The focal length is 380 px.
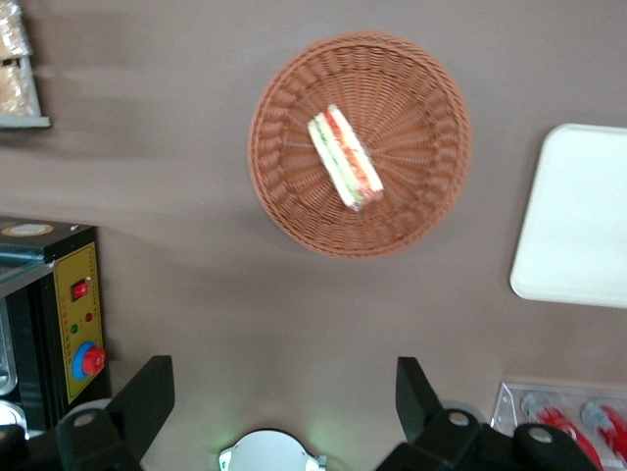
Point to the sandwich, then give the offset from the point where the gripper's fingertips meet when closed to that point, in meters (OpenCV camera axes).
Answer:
[344,158], offset (0.047, -0.153, 0.302)

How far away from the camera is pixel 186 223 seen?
59.7 centimetres

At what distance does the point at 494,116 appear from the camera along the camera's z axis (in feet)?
1.755

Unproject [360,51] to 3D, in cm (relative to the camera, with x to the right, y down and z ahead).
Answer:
(5.5, -23.8, 47.7)

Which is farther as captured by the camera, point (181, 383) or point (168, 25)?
point (181, 383)

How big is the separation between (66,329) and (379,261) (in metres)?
0.472

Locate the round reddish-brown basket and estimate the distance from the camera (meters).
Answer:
[294,210], 0.556 meters

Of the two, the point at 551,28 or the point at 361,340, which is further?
the point at 361,340

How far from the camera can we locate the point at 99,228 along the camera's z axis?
1.983 feet

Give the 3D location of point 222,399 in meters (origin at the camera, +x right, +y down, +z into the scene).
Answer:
(-0.170, 0.290, 0.690)

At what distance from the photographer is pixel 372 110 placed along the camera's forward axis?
52.2 centimetres

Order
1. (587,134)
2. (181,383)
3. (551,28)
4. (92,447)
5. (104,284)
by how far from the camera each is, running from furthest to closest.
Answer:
(181,383)
(104,284)
(587,134)
(551,28)
(92,447)

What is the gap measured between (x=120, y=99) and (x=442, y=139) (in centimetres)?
46.2

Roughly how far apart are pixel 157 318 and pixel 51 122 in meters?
0.342

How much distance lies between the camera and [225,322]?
645mm

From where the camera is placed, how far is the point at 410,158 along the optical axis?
54.2 centimetres

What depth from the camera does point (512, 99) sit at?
0.528m

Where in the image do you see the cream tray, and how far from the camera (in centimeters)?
[578, 227], 57.4 centimeters

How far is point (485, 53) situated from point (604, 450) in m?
0.671

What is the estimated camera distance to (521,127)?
1.765ft
